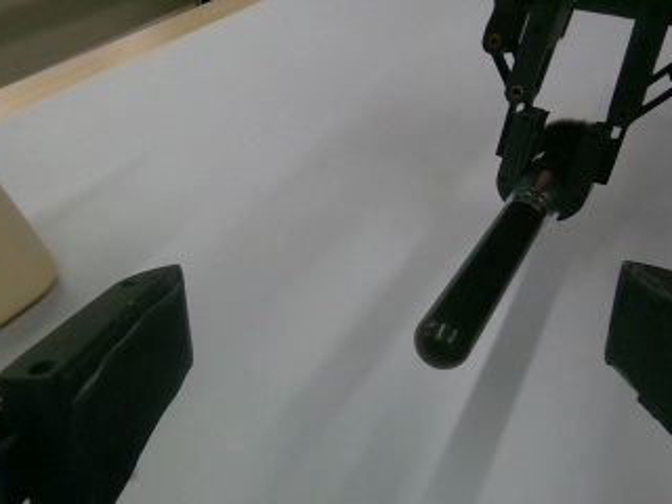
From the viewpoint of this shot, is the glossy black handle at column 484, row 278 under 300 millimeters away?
Yes
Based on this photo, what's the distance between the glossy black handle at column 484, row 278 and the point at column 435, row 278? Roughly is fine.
96 millimeters
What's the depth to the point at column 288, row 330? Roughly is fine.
219 millimeters
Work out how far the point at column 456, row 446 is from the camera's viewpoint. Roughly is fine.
178 millimeters
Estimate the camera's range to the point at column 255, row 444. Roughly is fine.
184 millimeters
